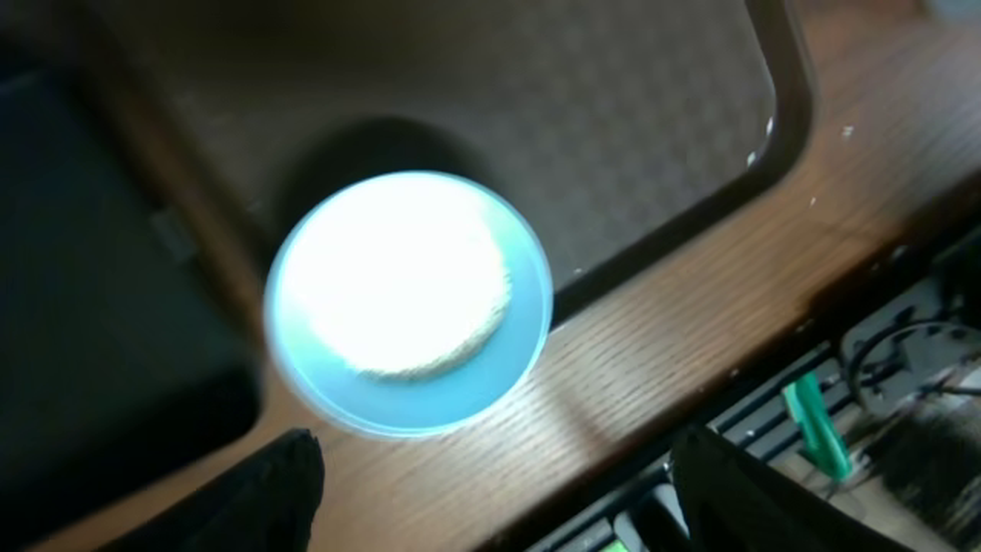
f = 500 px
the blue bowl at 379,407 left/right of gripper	left
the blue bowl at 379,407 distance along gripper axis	4.6 inches
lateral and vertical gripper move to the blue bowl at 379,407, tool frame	2.2 inches to the left, then 3.5 inches down
